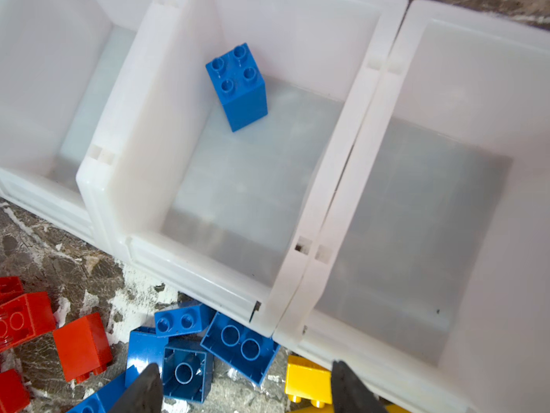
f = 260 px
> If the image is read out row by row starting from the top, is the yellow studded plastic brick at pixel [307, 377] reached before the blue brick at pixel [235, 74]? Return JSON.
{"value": "no"}
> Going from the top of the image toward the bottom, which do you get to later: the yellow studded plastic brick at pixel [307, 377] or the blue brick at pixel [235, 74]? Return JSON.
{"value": "the yellow studded plastic brick"}
